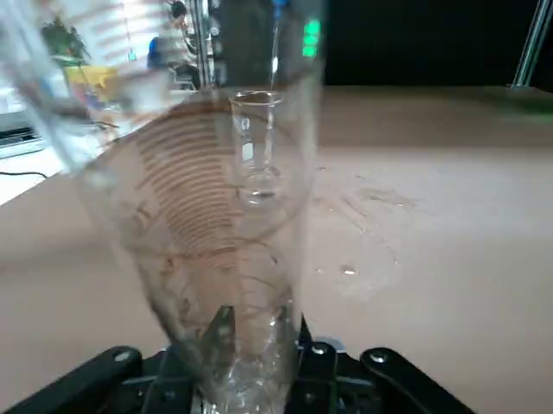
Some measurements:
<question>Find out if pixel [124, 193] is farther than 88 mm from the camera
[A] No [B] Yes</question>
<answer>B</answer>
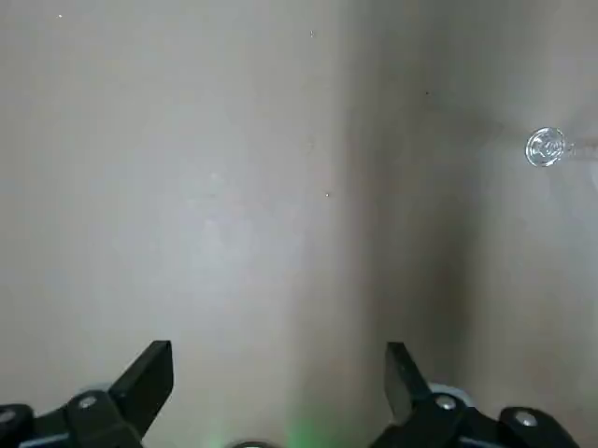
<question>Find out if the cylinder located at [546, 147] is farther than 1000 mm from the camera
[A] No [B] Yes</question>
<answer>A</answer>
